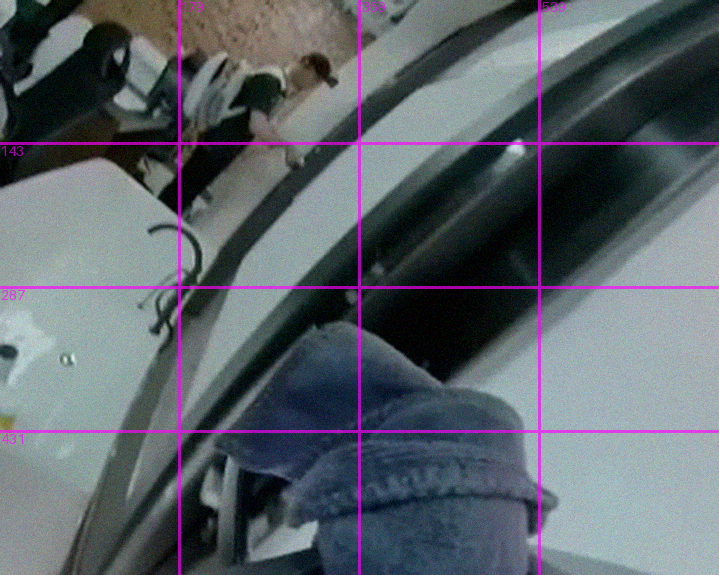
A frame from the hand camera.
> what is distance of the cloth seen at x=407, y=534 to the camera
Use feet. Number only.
0.2
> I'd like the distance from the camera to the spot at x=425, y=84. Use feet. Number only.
5.4
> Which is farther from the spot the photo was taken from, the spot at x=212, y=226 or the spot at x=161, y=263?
spot at x=212, y=226
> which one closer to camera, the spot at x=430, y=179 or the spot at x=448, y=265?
spot at x=448, y=265
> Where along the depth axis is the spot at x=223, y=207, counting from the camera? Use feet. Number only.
9.5
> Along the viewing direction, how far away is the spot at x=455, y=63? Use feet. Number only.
5.3
